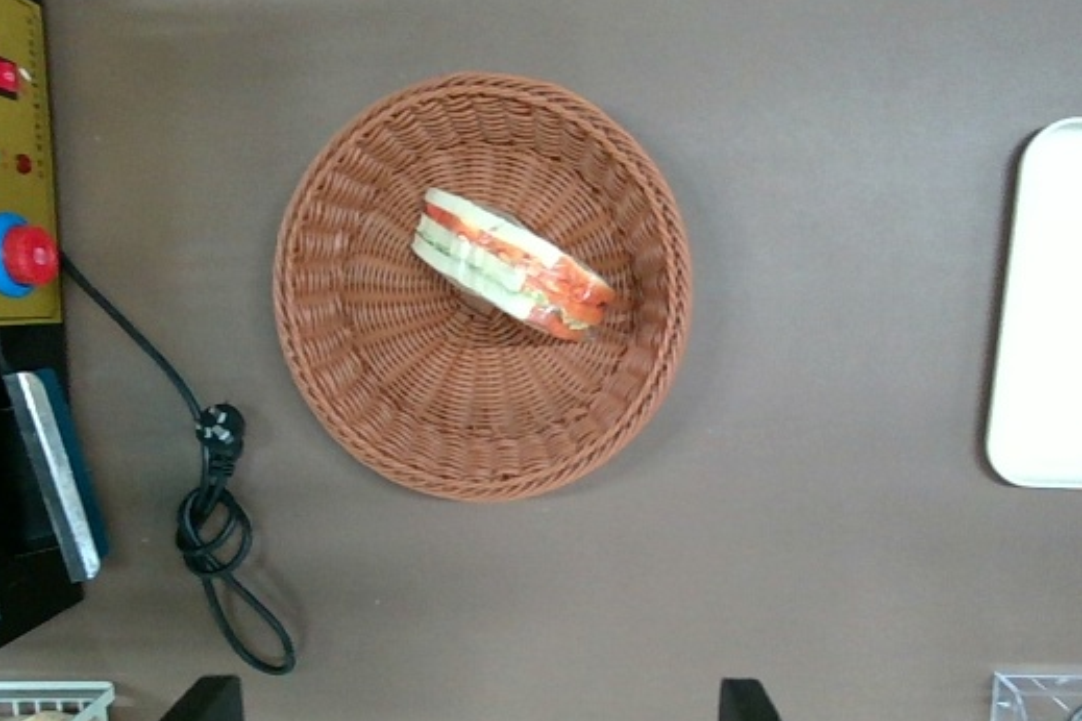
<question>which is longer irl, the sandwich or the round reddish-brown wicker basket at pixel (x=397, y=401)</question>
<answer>round reddish-brown wicker basket</answer>
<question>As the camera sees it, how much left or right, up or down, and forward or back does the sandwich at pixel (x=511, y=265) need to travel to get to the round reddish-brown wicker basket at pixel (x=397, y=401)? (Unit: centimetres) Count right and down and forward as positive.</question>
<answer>-9.3, 7.8, 12.3</answer>
